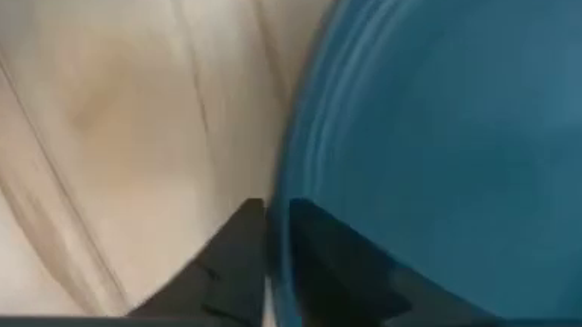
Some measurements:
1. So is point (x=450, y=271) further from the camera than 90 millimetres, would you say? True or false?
true
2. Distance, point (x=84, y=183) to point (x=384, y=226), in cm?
8.0 centimetres
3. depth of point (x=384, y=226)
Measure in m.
0.139 metres
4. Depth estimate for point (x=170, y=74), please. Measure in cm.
11.7 centimetres
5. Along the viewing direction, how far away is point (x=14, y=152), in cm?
10.8 centimetres
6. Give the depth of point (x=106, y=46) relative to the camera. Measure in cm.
10.8 centimetres
